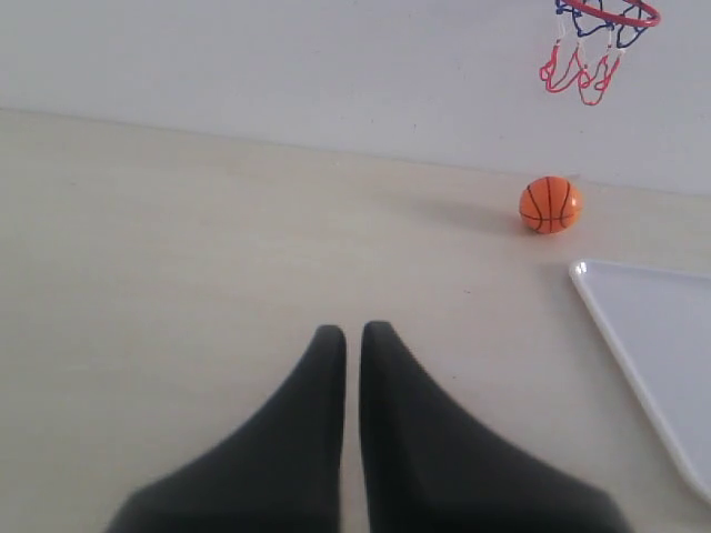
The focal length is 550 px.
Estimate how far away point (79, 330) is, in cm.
37.4
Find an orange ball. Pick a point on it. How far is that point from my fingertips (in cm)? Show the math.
Where the fingertips would meet: at (361, 387), depth ≈ 12.0 cm
Orange ball: at (551, 205), depth ≈ 56.1 cm
Ahead = object depth − fingertip depth = 56.1 − 12.0 = 44.1 cm
Right of the fingertips ≈ 20.1 cm
Down from the fingertips ≈ -6.9 cm
Straight-line distance = √(ahead² + right² + down²) = √(44.1² + 20.1² + (-6.9)²) = 49.0 cm
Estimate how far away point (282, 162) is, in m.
0.659
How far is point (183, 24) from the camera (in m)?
0.613
